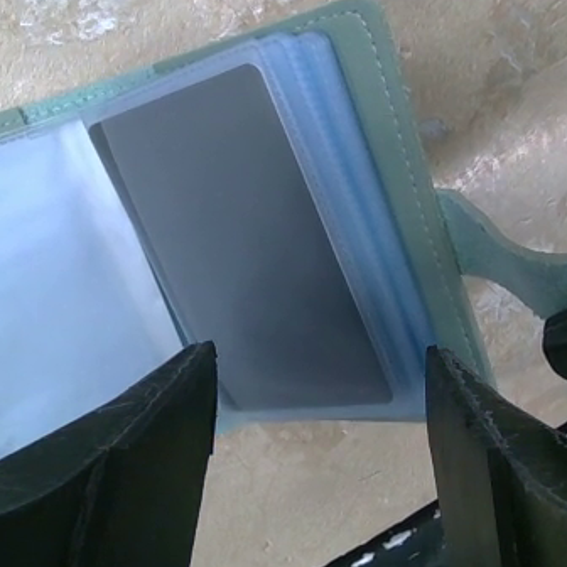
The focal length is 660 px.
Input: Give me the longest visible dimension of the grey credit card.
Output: 84 millimetres
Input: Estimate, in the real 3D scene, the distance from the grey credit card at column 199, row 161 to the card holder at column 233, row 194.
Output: 11 millimetres
